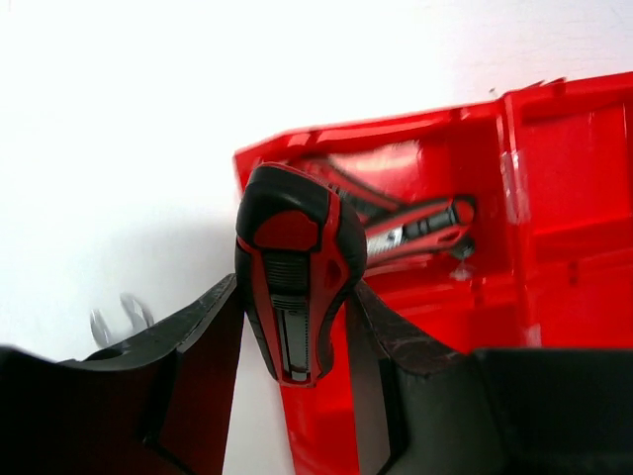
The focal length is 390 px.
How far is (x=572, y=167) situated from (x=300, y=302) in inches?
12.07

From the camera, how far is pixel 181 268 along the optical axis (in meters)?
0.316

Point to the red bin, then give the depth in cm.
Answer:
(554, 198), 32.3 cm

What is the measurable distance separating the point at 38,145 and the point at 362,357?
314mm

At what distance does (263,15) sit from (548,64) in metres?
0.233

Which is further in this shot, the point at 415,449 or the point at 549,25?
the point at 549,25

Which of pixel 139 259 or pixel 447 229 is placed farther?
pixel 139 259

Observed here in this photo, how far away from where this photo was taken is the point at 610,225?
320mm

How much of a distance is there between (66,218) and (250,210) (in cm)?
27.1

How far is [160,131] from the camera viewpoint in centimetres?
30.1

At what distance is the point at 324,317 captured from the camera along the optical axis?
0.132 metres

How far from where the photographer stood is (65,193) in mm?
302

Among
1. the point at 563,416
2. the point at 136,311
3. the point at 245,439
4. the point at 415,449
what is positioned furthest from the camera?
the point at 245,439

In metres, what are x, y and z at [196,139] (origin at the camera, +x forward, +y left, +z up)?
(0.303, 0.088, 0.080)

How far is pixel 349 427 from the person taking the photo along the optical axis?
322mm

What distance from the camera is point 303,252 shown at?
10.8 centimetres

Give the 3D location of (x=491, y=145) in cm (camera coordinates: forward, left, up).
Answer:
(24.9, -11.8, 6.2)

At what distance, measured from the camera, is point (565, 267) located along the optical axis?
0.814ft
